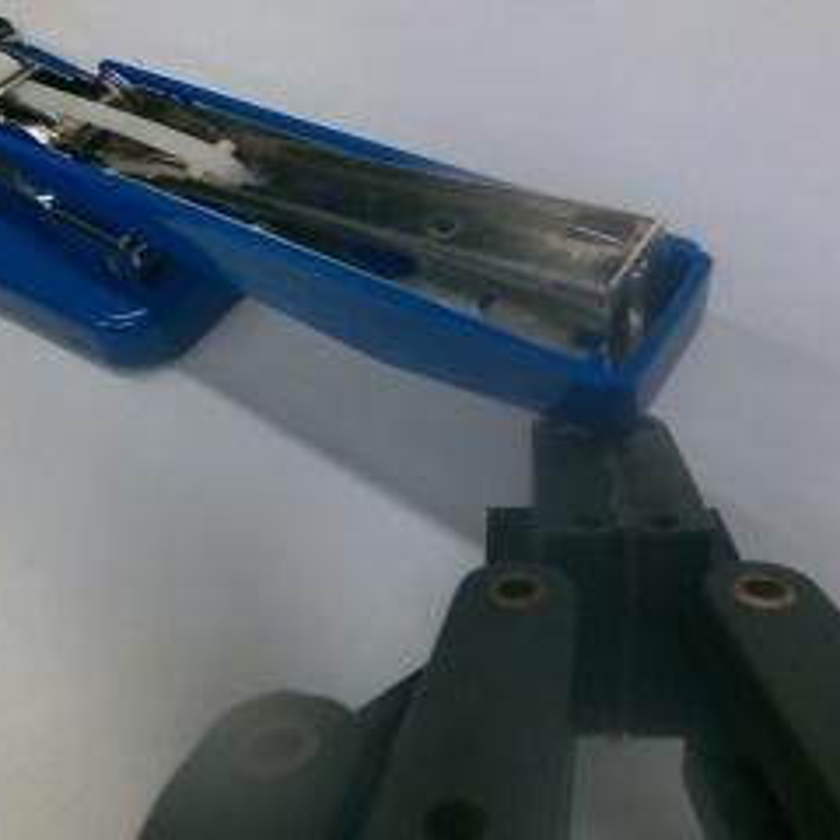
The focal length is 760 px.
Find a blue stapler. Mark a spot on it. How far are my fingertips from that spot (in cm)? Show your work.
Where the fingertips would meet: at (584, 463), depth ≈ 11.2 cm
Blue stapler: at (110, 201), depth ≈ 11.6 cm
Forward = object depth − fingertip depth = 11.6 − 11.2 = 0.4 cm
Right of the fingertips ≈ -7.3 cm
Down from the fingertips ≈ -4.0 cm
Total distance = √(forward² + right² + down²) = √(0.4² + (-7.3)² + (-4.0)²) = 8.3 cm
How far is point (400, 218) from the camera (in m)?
0.102
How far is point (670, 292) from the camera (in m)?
0.095
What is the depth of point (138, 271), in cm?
12.7
